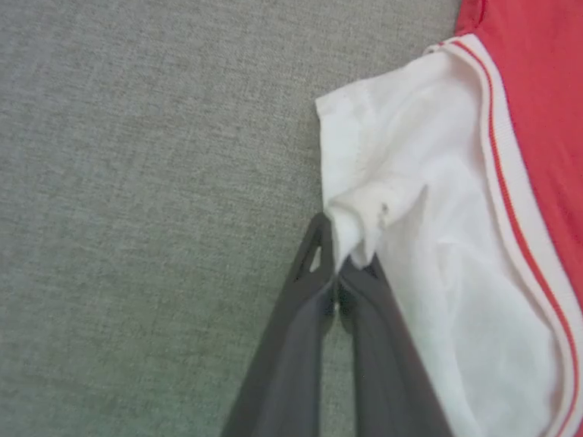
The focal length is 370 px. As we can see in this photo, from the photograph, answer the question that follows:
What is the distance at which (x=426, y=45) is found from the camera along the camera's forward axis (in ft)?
0.463

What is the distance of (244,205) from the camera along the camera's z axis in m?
0.118

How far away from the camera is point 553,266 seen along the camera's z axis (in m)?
0.117

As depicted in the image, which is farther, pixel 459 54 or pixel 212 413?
pixel 459 54

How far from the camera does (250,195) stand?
0.389 ft

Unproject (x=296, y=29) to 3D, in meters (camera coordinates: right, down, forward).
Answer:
(0.002, -0.072, 0.136)

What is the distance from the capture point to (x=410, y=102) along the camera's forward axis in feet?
0.424

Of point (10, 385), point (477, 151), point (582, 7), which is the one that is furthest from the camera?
point (582, 7)

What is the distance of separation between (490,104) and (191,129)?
0.107 metres

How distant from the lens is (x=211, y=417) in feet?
0.355

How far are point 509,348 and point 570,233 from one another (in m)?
0.051

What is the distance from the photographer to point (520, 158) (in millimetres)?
127

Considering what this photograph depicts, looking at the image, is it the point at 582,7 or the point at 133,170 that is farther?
the point at 582,7

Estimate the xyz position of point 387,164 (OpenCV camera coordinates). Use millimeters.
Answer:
(32, -18, 120)

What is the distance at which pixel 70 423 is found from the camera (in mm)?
104

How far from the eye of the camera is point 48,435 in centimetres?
10.3

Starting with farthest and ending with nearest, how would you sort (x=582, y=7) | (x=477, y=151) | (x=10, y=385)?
(x=582, y=7) → (x=477, y=151) → (x=10, y=385)

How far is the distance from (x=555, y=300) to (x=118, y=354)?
0.434 ft

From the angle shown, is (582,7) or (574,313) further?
(582,7)

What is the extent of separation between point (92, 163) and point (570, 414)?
163 millimetres

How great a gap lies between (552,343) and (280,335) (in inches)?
3.61

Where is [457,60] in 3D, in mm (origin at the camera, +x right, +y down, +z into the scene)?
(63, -61, 132)

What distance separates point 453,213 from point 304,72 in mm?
72
